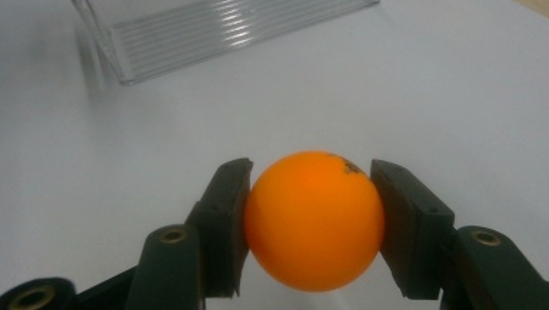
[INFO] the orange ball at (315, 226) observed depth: 7.4 cm
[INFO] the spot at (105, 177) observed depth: 19.9 cm
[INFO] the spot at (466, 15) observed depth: 28.3 cm
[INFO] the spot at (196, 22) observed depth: 29.6 cm
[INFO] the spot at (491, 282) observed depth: 5.2 cm
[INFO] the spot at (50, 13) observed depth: 31.9 cm
